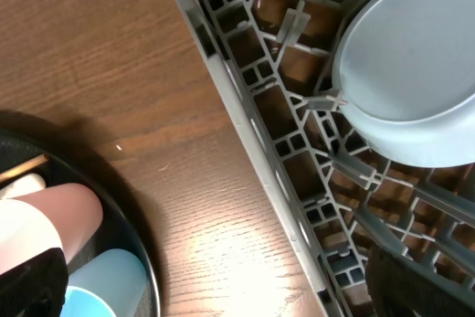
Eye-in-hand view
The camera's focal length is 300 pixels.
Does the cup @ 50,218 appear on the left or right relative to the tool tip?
left
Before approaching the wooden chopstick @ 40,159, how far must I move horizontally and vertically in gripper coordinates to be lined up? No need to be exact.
left: 17 centimetres and down: 5 centimetres
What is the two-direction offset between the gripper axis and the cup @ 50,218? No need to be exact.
left: 12 centimetres and down: 6 centimetres
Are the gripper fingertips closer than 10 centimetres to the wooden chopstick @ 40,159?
nope
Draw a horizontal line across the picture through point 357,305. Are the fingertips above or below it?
above
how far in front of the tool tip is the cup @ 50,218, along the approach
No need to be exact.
11 centimetres
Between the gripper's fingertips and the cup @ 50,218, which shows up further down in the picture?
the gripper's fingertips
